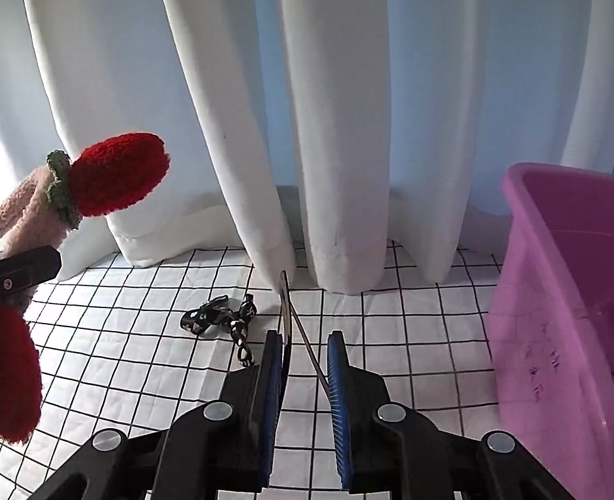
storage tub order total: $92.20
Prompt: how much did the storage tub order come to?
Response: it came to $92.20.

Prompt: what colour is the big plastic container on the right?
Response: pinkish purple

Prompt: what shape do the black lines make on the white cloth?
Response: they cross to make a grid of squares.

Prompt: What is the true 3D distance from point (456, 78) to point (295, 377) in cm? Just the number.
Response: 31.7

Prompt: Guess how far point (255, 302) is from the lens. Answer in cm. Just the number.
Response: 41.8

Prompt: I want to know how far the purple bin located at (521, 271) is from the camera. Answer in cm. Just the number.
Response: 25.8

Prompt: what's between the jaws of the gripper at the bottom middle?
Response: there's something thin and dark that looks like a narrow rod or strip, but it's hard to tell exactly what it is.

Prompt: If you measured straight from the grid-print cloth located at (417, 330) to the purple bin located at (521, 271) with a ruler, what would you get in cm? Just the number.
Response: 14.7

